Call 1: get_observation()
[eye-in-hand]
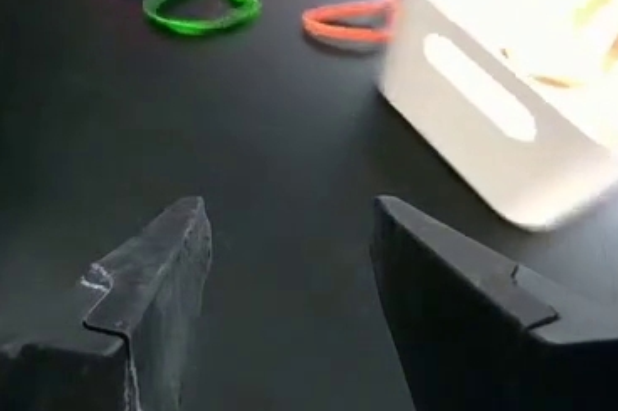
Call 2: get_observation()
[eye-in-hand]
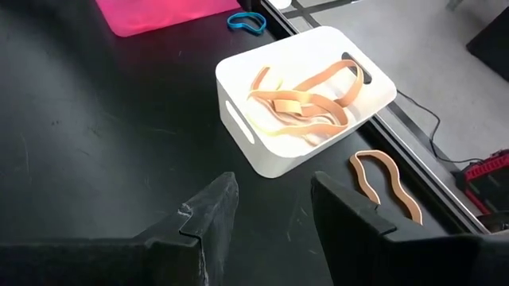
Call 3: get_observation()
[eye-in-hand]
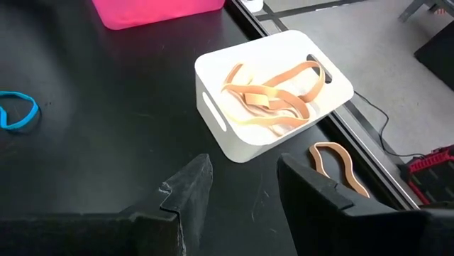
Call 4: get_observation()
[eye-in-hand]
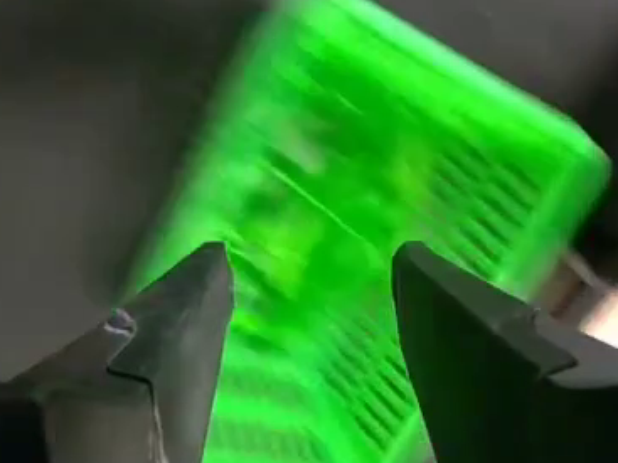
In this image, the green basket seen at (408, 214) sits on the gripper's right.
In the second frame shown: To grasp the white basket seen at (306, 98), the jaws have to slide right.
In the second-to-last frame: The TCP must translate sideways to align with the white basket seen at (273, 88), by 6.2 centimeters right.
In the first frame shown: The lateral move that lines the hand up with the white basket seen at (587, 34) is 19.7 centimeters right.
